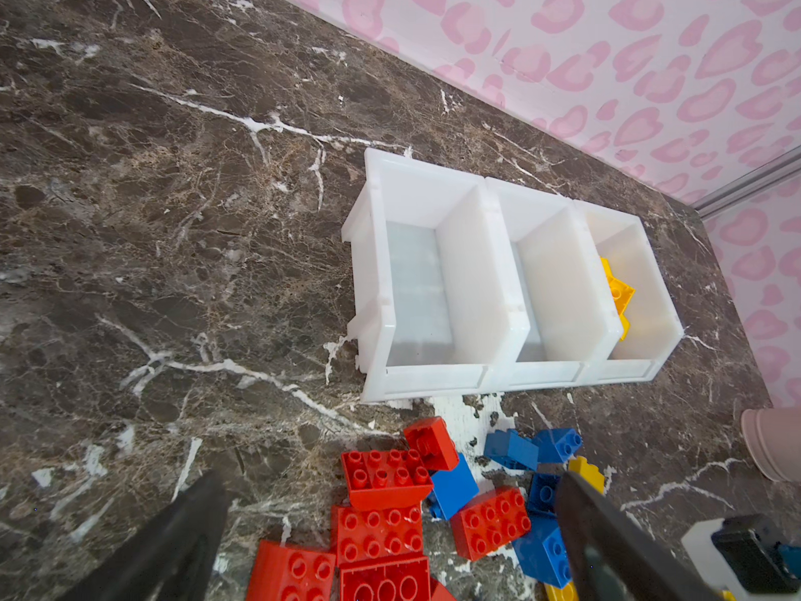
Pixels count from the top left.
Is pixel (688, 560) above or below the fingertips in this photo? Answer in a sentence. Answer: In the photo, pixel (688, 560) is below the fingertips.
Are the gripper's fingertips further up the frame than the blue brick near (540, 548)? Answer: Yes.
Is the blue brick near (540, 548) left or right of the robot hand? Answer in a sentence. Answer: Relative to the gripper, the blue brick near (540, 548) is on the right.
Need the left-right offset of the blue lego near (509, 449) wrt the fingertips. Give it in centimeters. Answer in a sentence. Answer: The lateral shift required before the jaws line up with the blue lego near (509, 449) is 10.2 centimeters to the right.
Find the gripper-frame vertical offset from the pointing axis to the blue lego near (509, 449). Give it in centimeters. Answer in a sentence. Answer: For the arm to point straight at the blue lego near (509, 449), its up/down shift in the end effector's frame is 15.1 centimeters down.
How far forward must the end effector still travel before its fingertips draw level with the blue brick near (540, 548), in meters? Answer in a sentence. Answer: Only counting the approach direction, the blue brick near (540, 548) is forward of the fingertip plane by 0.092 meters.
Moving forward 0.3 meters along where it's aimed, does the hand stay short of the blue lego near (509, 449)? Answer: No.
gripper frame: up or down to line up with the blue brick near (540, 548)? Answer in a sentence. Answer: To aim directly at the blue brick near (540, 548), the end effector must shift, in its own frame, down.
